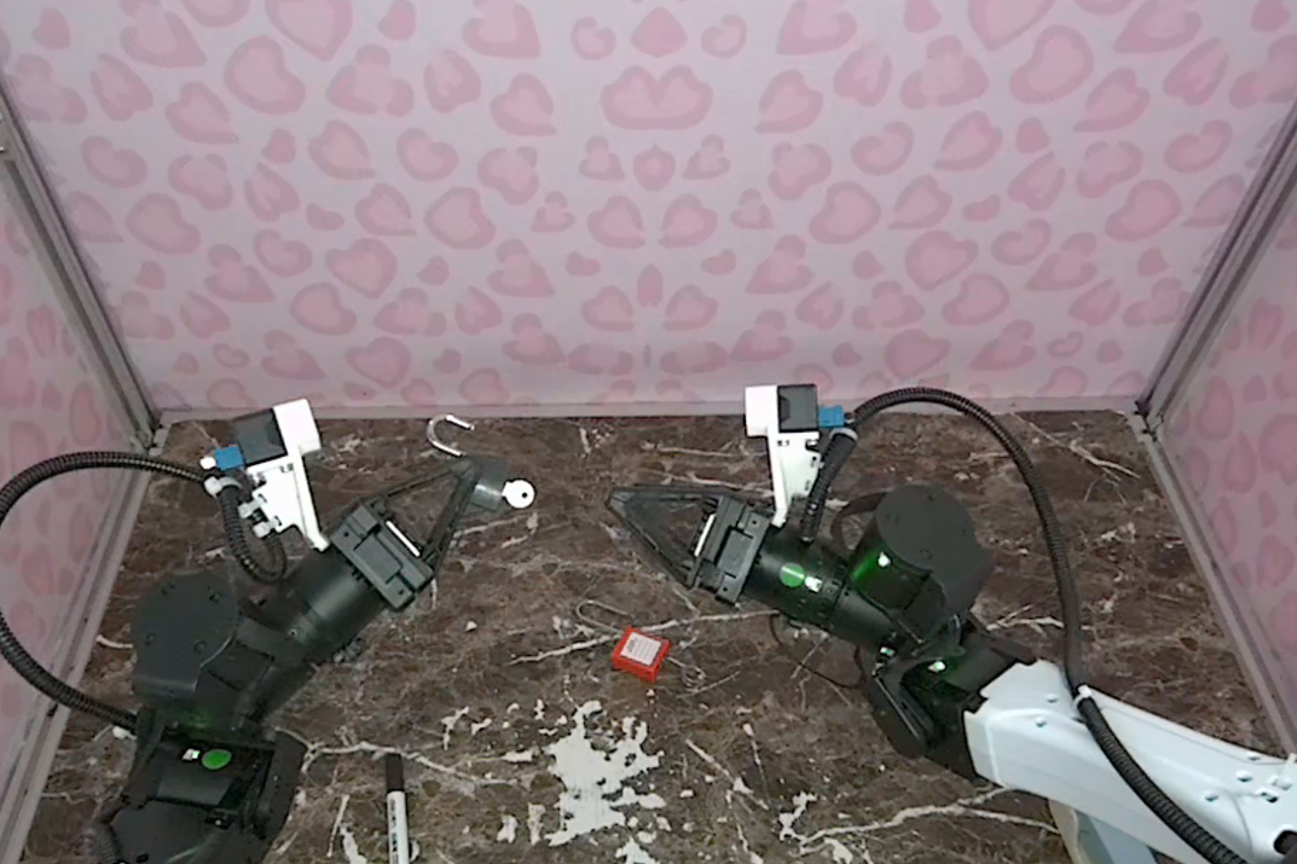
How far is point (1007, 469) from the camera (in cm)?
117.9
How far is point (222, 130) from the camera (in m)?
1.00
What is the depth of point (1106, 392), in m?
1.26
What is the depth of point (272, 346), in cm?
120.2
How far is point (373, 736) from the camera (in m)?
0.97
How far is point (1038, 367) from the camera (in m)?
1.23
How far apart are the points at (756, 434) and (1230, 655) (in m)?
0.64
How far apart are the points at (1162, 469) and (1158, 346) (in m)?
0.14
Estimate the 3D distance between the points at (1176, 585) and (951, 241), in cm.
41.6
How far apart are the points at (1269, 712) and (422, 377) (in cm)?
93.3
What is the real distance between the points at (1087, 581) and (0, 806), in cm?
107.2
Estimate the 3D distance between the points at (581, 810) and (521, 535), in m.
0.31
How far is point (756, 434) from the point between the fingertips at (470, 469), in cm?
18.4
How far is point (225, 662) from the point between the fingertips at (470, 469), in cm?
20.2
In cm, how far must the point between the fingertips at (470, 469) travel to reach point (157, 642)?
21.9
